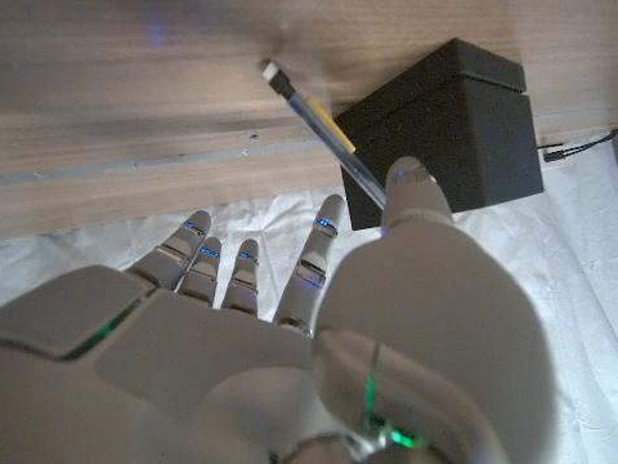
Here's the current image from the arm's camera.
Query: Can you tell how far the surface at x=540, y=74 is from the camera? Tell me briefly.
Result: Close to 22.1 cm.
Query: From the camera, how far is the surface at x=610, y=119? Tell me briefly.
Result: 53.3 cm.
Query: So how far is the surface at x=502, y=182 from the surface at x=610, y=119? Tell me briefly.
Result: Best guess: 57.4 cm.
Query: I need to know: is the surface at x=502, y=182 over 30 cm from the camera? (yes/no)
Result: no
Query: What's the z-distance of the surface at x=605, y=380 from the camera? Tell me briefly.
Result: I'd estimate 79.0 cm.
